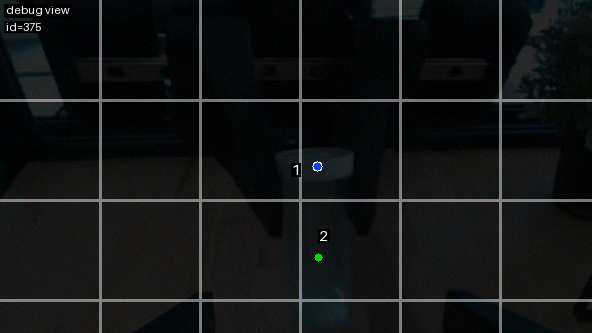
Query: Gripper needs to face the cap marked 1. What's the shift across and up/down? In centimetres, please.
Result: 0.2 cm left and 1.9 cm up
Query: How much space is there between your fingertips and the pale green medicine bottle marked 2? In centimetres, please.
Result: about 6.0 cm
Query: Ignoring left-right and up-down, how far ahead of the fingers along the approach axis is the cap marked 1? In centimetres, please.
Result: about 5.9 cm
